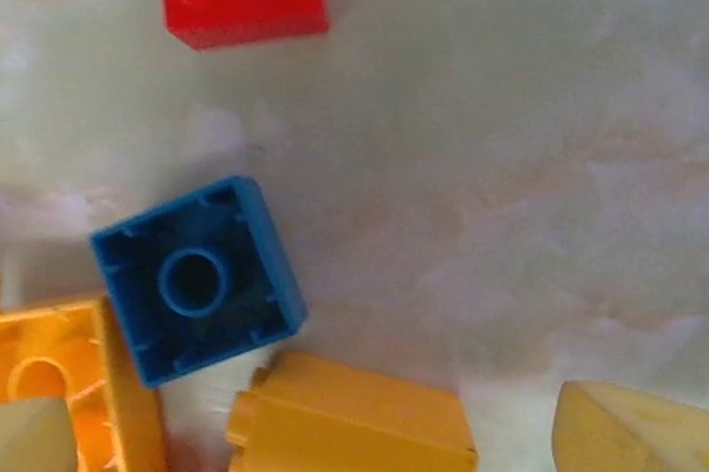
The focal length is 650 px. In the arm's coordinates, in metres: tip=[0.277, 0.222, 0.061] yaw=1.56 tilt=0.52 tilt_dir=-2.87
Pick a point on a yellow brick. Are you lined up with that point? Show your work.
Yellow brick: at (346, 457)
Where the gripper would land: (337, 366)
Offset right in the image ≈ 0.003 m
Offset up in the image ≈ -0.011 m
Image right, in the arm's axes = (cos(yaw), sin(yaw)) = (cos(1.56), sin(1.56)) = (0.011, 1.000)
Image up, in the arm's axes = (-sin(yaw), cos(yaw)) = (-1.000, 0.011)
Move = offset right × image right + offset up × image up = 0.003 × (0.011, 1.000) + (-0.011) × (-1.000, 0.011) = (0.011, 0.003) m
Target = tip + move = (0.277, 0.222) + (0.011, 0.003) = (0.288, 0.225) m
Length of the move = √(0.011² + 0.003²) = 0.011 m
Lined up (within 0.02 m)? 0.011 < 0.02, so yes
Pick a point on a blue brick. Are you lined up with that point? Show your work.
Blue brick: at (199, 282)
Where the gripper would land: (337, 366)
Offset right in the image ≈ -0.028 m
Offset up in the image ≈ 0.017 m
Image right, in the arm's axes = (cos(yaw), sin(yaw)) = (cos(1.56), sin(1.56)) = (0.011, 1.000)
Image up, in the arm's axes = (-sin(yaw), cos(yaw)) = (-1.000, 0.011)
Move = offset right × image right + offset up × image up = -0.028 × (0.011, 1.000) + 0.017 × (-1.000, 0.011) = (-0.017, -0.028) m
Target = tip + move = (0.277, 0.222) + (-0.017, -0.028) = (0.260, 0.194) m
Length of the move = √((-0.017)² + (-0.028)²) = 0.033 m
Lined up (within 0.02 m)? 0.033 ≥ 0.02, so no
